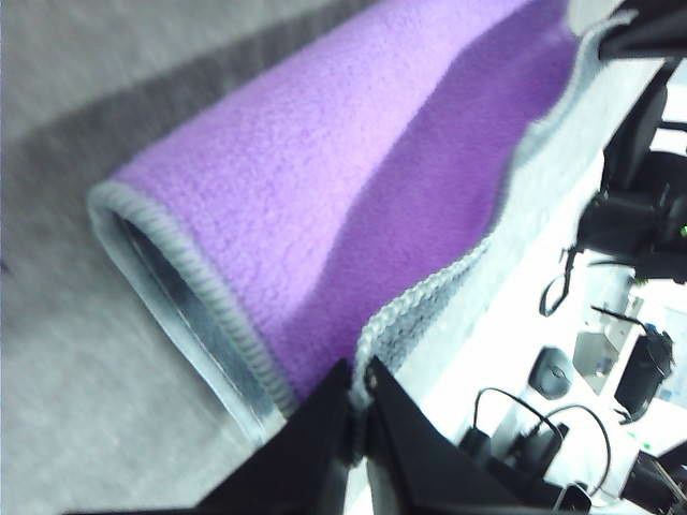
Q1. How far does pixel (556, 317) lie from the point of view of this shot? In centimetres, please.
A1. 56.2 cm.

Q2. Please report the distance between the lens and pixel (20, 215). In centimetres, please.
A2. 10.5 cm.

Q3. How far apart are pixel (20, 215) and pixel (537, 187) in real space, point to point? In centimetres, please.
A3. 34.1 cm.

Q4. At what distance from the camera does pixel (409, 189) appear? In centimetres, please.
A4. 17.2 cm.

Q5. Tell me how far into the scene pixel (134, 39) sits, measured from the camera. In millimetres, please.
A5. 111 mm.

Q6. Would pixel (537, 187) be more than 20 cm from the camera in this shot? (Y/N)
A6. Y.

